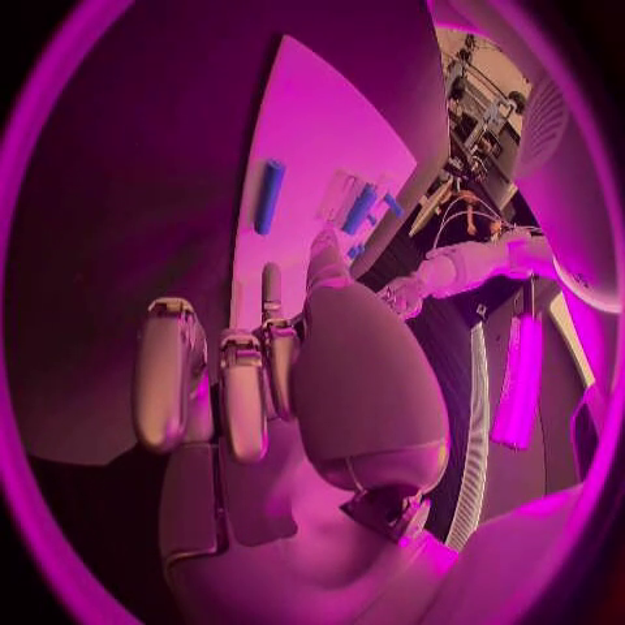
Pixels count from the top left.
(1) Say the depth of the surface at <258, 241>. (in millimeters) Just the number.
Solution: 168
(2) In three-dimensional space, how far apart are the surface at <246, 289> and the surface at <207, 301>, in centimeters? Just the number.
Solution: 5.1
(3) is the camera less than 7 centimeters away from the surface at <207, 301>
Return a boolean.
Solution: false
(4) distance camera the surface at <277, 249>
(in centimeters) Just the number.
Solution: 19.9
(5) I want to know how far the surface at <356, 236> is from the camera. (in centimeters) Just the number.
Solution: 33.8
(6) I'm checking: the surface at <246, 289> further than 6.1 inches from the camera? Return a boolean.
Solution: true
